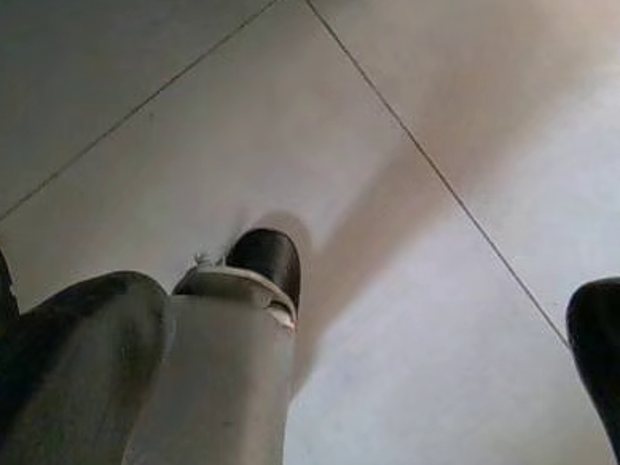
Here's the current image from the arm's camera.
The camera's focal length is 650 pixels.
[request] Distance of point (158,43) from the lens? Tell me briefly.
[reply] It's roughly 59.3 cm from the lens.
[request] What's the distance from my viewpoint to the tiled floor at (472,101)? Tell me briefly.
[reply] Estimated at 59.4 cm.
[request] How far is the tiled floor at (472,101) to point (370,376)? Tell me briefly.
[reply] Approximately 27.3 cm.
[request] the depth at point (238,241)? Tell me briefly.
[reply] I'd estimate 60.2 cm.
